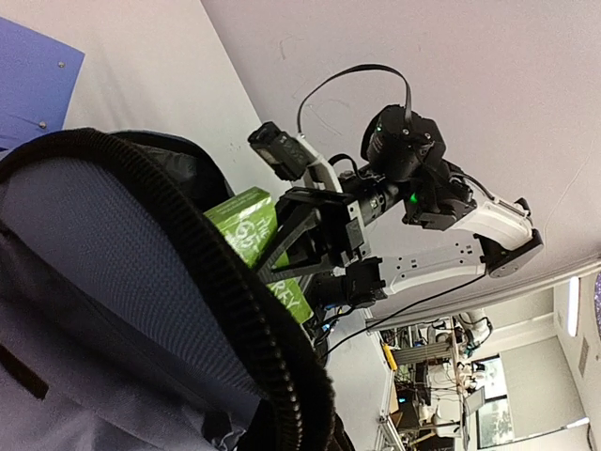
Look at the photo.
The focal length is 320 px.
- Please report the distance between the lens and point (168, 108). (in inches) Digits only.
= 17.4
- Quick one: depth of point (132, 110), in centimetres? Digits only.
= 37.6
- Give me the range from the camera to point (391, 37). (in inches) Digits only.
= 22.2
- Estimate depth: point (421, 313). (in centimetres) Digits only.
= 80.1
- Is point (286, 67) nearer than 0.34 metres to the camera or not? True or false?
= false
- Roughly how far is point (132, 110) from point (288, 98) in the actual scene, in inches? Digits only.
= 15.4
